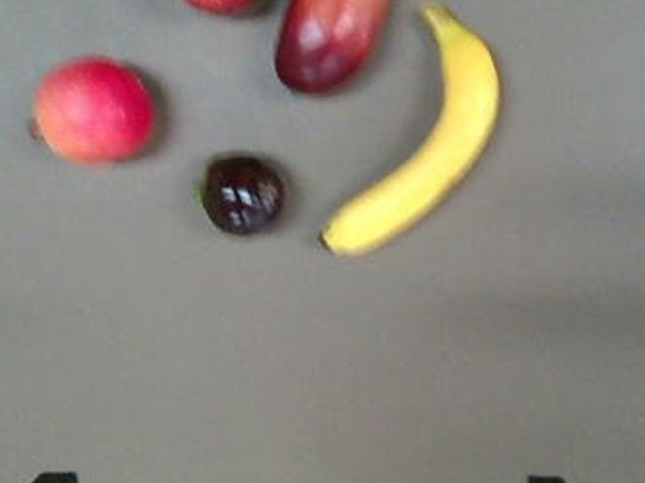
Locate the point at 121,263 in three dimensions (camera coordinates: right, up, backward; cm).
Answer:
(-15.7, -1.7, -59.8)

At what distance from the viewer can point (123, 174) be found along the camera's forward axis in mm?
587

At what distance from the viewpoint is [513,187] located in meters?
0.561

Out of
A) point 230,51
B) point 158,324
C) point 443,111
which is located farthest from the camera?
point 158,324

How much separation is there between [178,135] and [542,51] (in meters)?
0.279

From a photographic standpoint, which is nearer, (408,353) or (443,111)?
(443,111)

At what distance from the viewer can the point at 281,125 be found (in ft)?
1.871

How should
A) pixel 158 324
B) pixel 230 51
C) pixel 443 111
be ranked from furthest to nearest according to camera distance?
pixel 158 324, pixel 230 51, pixel 443 111

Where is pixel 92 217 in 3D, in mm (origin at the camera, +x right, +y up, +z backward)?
(-179, 19, -595)

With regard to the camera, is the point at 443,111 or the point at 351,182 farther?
the point at 351,182

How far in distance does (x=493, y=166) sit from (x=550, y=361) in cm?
15.7

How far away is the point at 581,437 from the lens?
1.916 feet

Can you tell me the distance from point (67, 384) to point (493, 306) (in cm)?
34.6

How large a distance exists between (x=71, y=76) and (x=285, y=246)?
0.195m

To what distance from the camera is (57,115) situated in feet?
1.701

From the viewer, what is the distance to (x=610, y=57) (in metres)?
0.540

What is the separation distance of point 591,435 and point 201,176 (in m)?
0.363

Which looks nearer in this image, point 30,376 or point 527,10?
point 527,10

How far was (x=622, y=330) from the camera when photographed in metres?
0.568

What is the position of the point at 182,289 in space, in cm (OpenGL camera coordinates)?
(-10.9, -3.7, -59.7)

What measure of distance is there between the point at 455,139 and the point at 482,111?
27mm

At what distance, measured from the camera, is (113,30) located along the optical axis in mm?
570

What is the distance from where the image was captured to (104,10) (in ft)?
1.866
